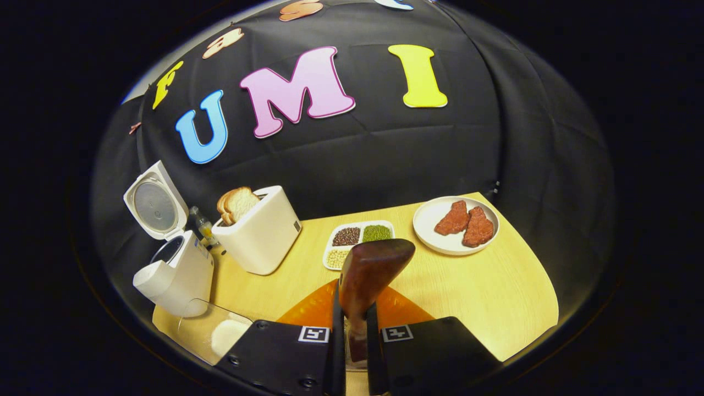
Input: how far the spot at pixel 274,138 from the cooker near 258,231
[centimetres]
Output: Approximately 36.6cm
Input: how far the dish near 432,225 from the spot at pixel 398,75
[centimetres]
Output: Approximately 50.7cm
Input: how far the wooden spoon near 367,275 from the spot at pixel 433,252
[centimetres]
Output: Approximately 29.5cm
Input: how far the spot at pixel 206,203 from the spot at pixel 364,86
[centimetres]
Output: Approximately 90.3cm
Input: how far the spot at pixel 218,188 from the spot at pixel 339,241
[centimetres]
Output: Approximately 63.5cm
